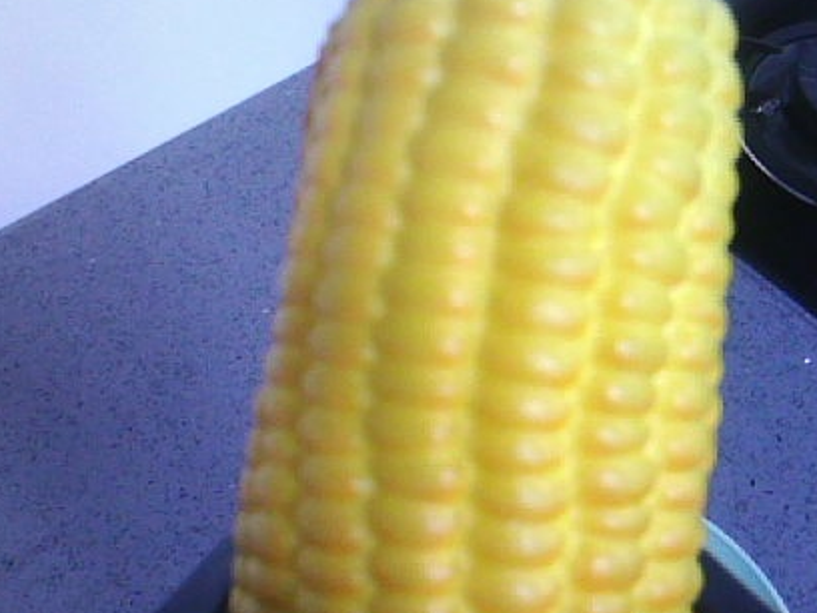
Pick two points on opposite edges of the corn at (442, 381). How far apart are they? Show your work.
Real size ≈ 4.2 cm
Opposite edges: (267, 362), (716, 413)
Size in the image = √((716 - 267)² + (413 - 362)²) = 452 px
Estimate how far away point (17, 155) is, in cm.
54.7
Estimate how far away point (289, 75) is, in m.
0.66
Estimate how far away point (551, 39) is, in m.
0.08
